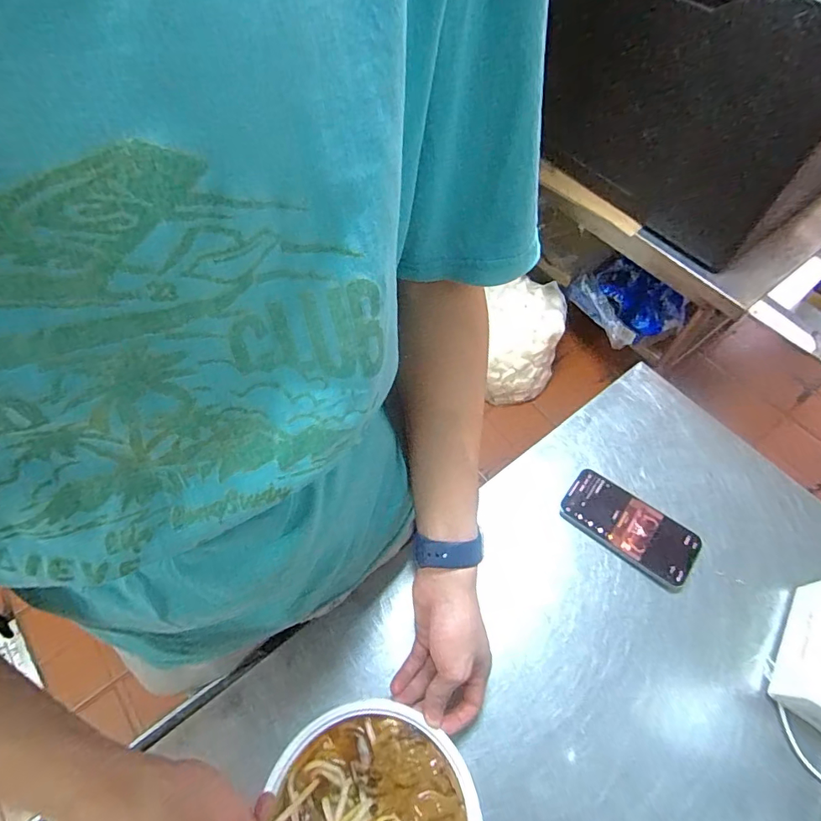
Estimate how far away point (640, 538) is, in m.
0.518
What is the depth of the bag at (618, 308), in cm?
140.4
